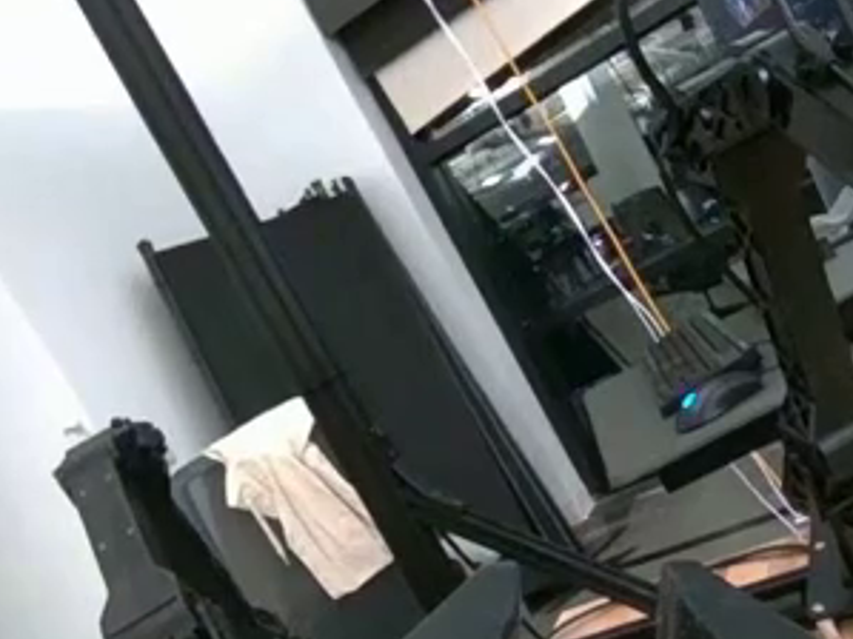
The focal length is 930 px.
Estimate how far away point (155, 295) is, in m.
3.360
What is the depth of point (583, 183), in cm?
351.7
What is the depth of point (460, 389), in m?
3.554
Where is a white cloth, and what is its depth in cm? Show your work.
Position in the image: (283, 483)
Edges: (249, 424), (347, 592)
Span in pixels = sqrt((347 - 249)^2 + (592 - 424)^2) = 194 px
True span: about 42.9 cm
Depth = focal length * true span / span in pixels = 930 * 42.9 / 194 = 205.7 cm
